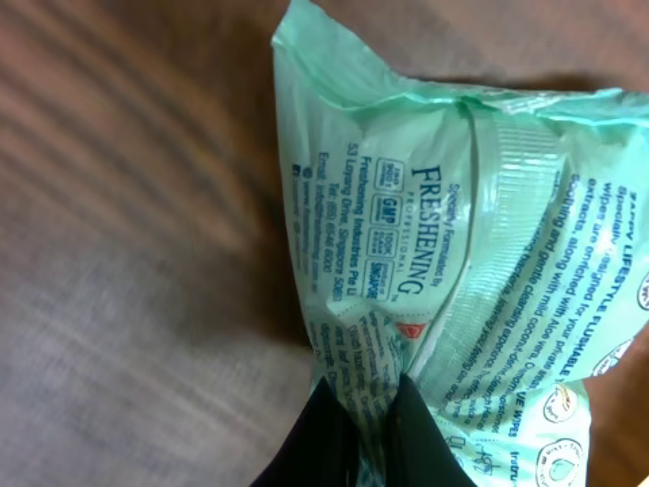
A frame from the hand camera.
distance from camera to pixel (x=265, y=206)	9.4 centimetres.
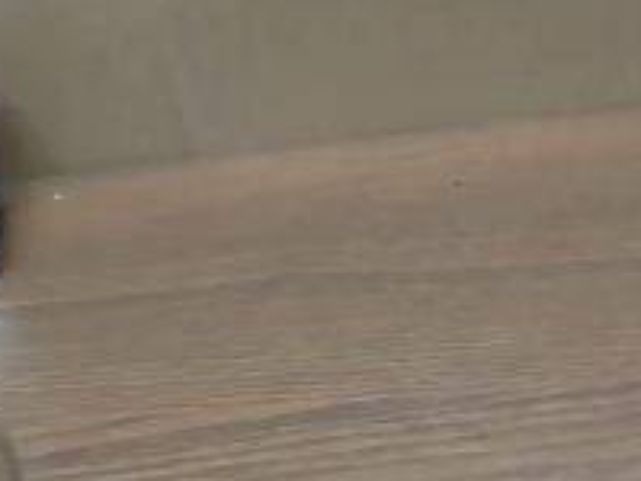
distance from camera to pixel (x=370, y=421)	40.4 centimetres.
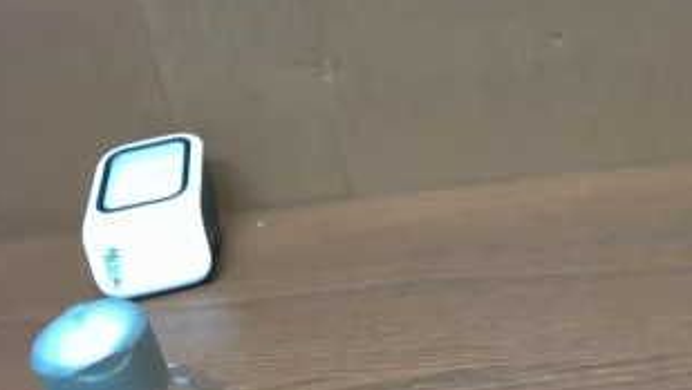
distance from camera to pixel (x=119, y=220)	55.5 centimetres.
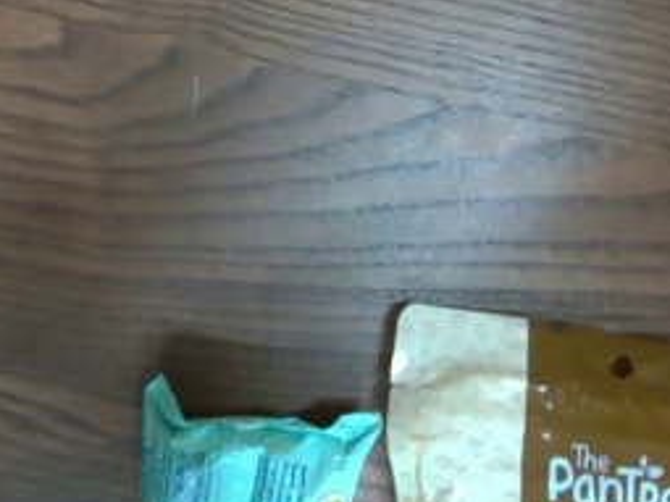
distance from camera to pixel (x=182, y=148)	28.8 centimetres.
